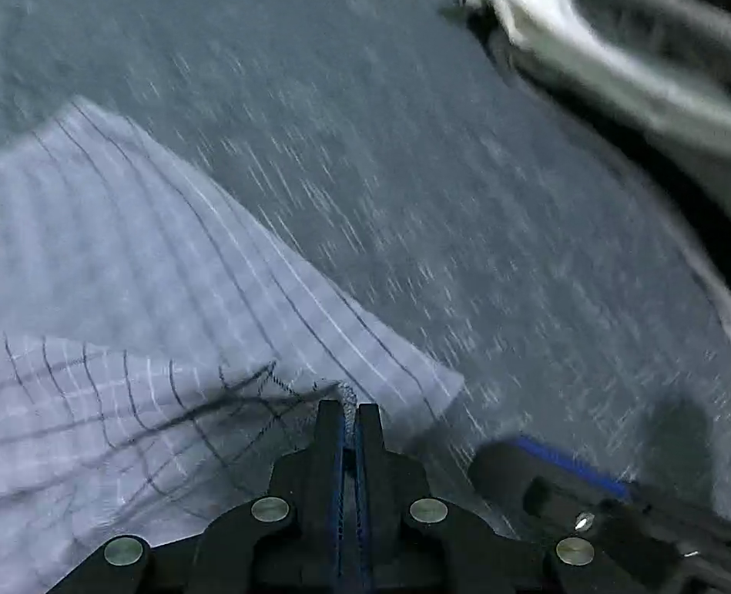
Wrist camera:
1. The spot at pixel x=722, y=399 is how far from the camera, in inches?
10.6 inches.
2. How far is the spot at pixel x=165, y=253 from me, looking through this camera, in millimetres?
It's 213 millimetres away.
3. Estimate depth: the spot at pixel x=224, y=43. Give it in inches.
It's roughly 12.7 inches from the lens.
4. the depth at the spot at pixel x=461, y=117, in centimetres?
That's 35.1 centimetres.
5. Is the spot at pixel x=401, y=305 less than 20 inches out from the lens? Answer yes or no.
yes
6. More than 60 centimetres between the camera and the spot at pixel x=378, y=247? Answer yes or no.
no
